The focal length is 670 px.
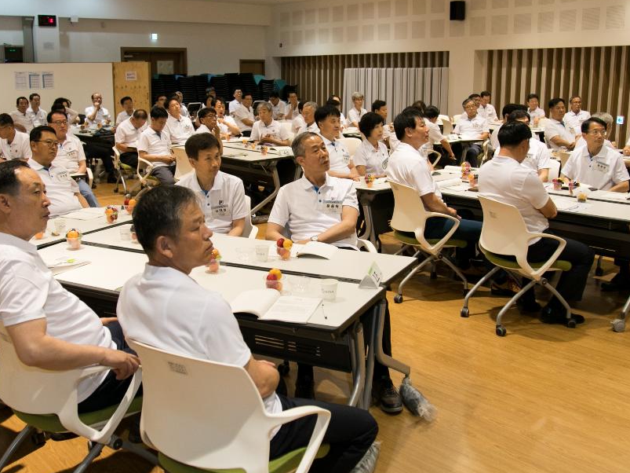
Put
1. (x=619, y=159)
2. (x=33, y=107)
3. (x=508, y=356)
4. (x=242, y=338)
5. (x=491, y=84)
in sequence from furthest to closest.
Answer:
(x=491, y=84) > (x=33, y=107) > (x=619, y=159) > (x=508, y=356) > (x=242, y=338)

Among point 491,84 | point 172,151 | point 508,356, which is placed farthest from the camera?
point 491,84

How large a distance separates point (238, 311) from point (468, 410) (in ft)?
5.01

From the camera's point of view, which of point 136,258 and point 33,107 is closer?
point 136,258

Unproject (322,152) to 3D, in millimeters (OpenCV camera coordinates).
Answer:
(47, -526, 4143)

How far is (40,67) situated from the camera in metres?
14.0

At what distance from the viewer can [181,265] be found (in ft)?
6.97

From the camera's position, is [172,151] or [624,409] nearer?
[624,409]

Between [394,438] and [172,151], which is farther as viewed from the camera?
[172,151]

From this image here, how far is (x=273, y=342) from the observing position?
9.16ft

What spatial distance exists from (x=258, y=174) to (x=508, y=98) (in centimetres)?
763

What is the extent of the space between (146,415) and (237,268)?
50.3 inches

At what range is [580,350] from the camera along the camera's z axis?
14.3 ft

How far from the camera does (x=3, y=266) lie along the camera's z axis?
225 centimetres

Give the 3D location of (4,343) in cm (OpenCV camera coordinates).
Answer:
(-111, 38, 234)

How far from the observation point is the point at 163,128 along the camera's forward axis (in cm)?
918

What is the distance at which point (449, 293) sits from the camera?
5453 millimetres

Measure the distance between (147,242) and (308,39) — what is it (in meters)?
15.9

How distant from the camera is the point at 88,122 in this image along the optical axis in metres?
12.5

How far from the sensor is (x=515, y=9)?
502 inches

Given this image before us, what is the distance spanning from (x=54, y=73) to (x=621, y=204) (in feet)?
41.0

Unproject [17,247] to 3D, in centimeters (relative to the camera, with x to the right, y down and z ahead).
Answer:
(-106, 4, 234)

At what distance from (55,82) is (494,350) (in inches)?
497
